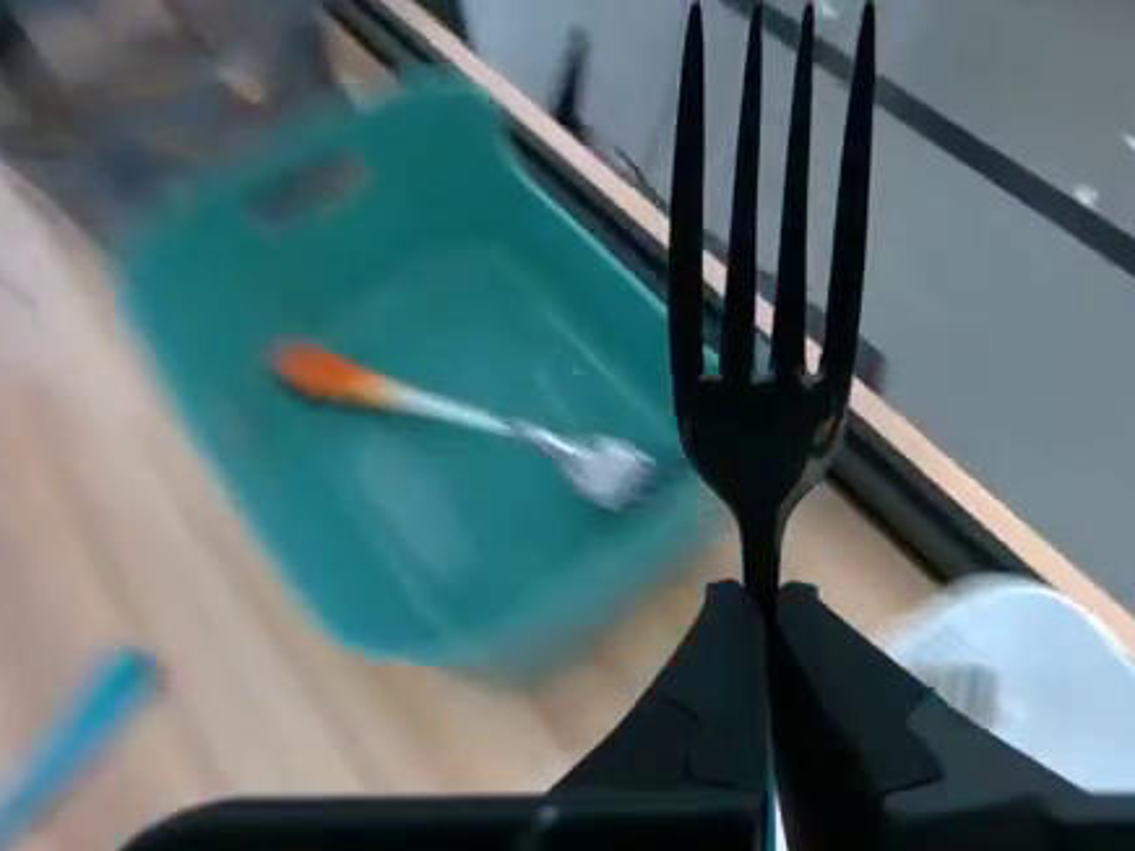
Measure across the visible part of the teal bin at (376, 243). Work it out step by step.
Physical size ≈ 14.6 cm
Edges: (242, 506), (619, 264)
Size in pixels = √((619 - 242)² + (506 - 264)²) = 448 px
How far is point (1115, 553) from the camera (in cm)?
118.5
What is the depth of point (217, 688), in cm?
28.7
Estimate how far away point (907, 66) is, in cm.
167.3
